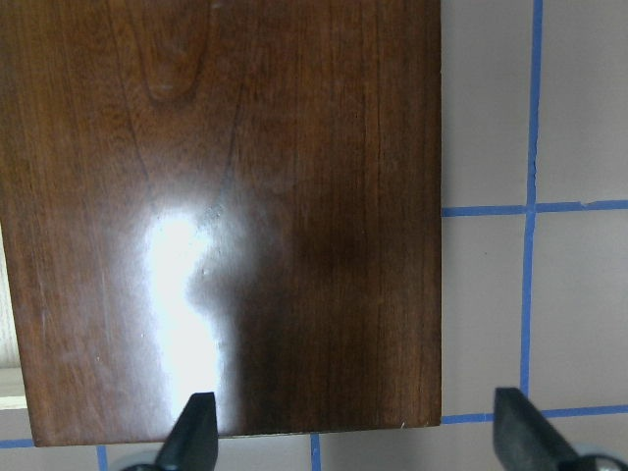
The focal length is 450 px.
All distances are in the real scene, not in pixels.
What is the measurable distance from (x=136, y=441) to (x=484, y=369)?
0.38 m

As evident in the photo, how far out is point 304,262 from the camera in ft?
0.90

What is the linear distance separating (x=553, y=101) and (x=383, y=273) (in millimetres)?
333

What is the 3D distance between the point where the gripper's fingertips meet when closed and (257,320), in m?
0.13

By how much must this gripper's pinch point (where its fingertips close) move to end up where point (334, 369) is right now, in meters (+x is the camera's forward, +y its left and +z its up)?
(0.124, 0.002, -0.025)

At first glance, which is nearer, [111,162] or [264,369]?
[111,162]

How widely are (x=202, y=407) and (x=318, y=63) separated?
0.20 m

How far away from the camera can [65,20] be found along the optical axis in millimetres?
249

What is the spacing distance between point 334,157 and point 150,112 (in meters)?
0.11

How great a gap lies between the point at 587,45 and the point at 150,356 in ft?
1.66

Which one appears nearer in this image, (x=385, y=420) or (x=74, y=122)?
(x=74, y=122)

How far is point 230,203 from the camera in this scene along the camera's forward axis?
10.50 inches

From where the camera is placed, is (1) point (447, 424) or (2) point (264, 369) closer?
(2) point (264, 369)

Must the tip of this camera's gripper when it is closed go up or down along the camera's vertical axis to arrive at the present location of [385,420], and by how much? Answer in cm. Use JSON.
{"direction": "down", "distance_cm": 5.9}

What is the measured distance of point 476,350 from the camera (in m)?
0.51

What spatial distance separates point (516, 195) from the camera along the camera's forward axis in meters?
0.49

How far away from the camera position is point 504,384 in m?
0.52

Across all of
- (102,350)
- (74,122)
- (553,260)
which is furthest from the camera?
(553,260)

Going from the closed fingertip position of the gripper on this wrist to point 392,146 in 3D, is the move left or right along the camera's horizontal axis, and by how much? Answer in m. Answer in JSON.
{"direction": "right", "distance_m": 0.031}

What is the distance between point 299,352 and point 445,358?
0.28 meters

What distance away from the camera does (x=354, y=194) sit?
0.27 meters

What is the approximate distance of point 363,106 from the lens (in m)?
0.26

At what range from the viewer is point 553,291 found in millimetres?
506

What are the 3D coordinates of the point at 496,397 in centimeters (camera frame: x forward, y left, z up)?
(14.4, -5.7, -5.1)

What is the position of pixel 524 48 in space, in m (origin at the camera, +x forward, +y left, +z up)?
(0.466, -0.213, 0.194)

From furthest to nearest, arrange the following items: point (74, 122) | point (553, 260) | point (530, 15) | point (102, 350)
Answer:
point (553, 260) > point (530, 15) > point (102, 350) > point (74, 122)

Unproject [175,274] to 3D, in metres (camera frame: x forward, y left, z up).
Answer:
(0.272, 0.084, -0.022)
